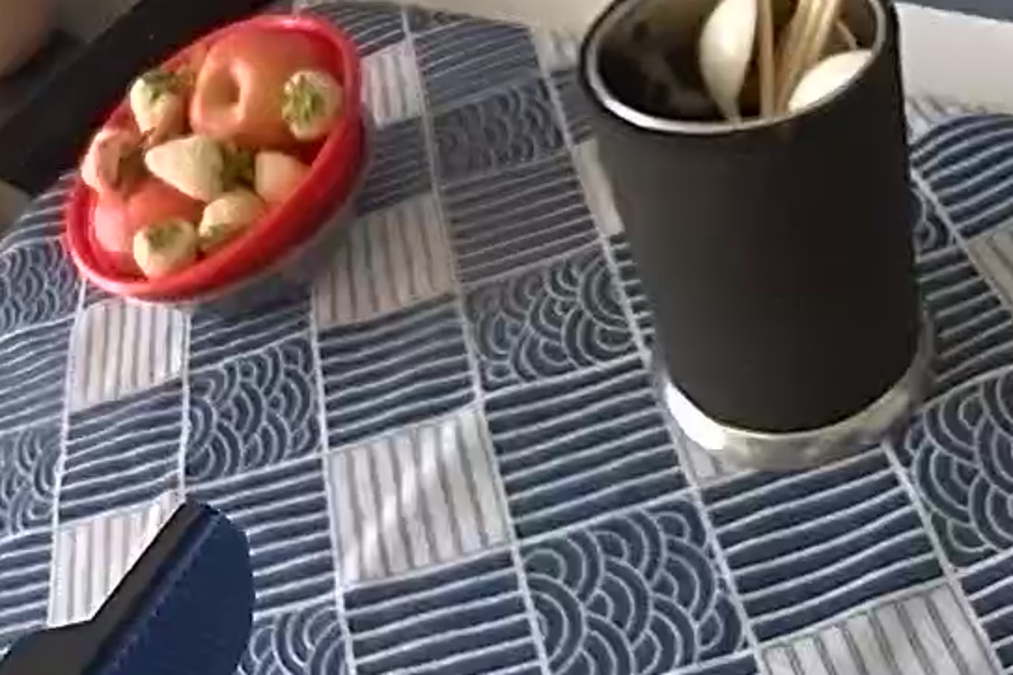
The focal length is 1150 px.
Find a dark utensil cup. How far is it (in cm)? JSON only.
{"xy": [771, 232], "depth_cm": 36.1}
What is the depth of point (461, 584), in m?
0.419
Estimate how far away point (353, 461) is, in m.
0.473
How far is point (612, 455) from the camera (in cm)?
45.3
